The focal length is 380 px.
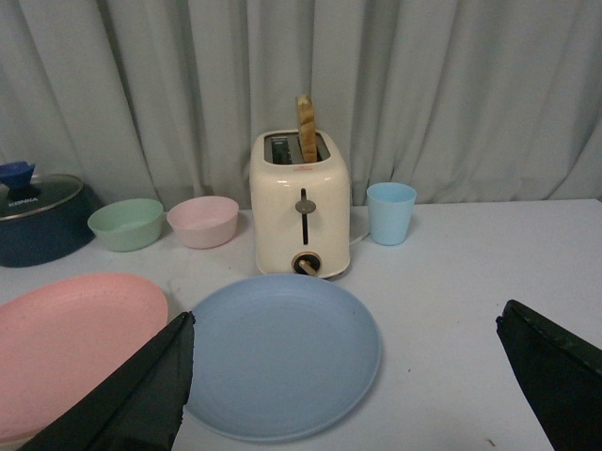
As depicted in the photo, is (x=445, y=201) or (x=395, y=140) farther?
(x=445, y=201)

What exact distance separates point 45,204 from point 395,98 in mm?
567

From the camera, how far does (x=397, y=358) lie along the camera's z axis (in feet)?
1.357

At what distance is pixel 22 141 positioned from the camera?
632 mm

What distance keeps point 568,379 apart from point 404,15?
568 mm

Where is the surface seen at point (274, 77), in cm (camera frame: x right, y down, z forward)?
(-4.2, -23.8, 58.3)

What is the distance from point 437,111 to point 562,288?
1.070 ft

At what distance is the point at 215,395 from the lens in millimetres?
373

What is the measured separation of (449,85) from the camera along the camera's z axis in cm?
59.4

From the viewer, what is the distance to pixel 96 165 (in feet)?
2.138

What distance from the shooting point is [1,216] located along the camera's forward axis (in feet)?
1.754

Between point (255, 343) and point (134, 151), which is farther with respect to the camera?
point (134, 151)

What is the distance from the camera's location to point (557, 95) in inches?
23.94

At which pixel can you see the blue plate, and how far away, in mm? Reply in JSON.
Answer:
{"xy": [283, 352], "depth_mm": 421}

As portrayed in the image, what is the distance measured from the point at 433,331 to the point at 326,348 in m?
0.131

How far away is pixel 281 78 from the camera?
585 mm

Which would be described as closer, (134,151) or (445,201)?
(134,151)

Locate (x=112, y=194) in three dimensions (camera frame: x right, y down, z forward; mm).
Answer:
(-350, -65, 690)

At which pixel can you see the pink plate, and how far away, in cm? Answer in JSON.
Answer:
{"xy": [71, 343], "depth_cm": 44.0}
